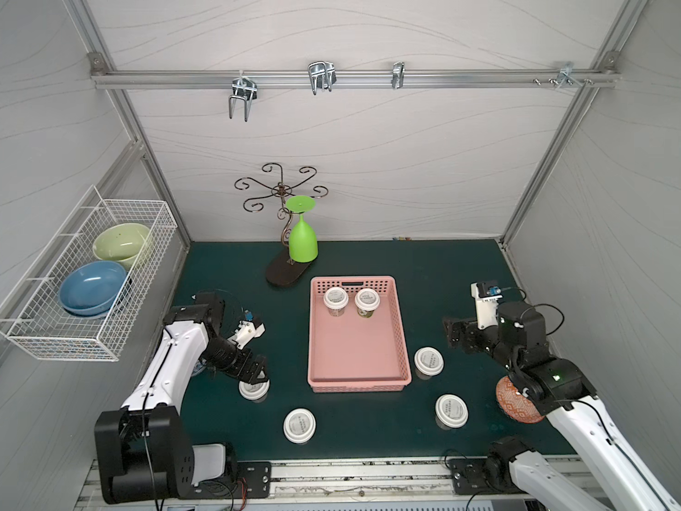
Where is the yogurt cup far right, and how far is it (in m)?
(367, 299), 0.997 m
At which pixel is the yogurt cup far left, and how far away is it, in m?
(336, 298), 0.992 m
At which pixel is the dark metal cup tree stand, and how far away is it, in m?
(284, 271), 1.125 m
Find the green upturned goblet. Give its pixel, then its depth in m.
(301, 249), 0.931 m
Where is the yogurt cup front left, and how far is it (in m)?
(299, 426), 0.765 m
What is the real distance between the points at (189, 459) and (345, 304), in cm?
59.0
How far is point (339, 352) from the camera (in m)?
0.950
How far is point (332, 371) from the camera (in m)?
0.907
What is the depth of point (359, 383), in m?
0.819
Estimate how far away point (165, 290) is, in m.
1.132
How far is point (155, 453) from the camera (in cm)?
40.8
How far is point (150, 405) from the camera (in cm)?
43.2
